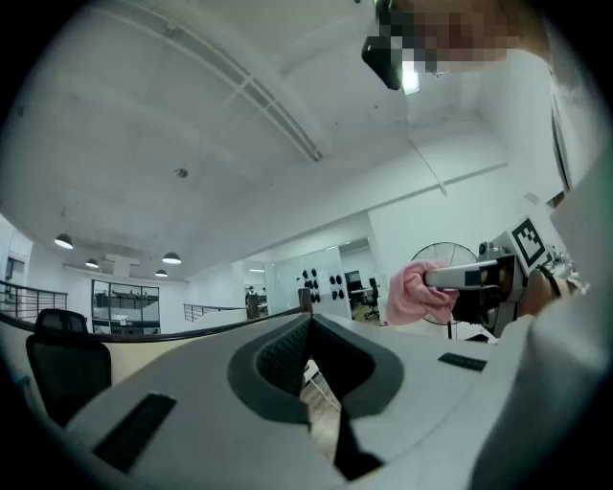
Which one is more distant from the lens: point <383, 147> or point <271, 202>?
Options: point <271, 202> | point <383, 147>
point <271, 202>
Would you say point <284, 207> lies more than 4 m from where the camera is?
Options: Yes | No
No
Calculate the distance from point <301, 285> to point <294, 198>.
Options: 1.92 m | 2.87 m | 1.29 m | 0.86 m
2.87 m
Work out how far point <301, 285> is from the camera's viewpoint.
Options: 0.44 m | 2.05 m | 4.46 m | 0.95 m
4.46 m
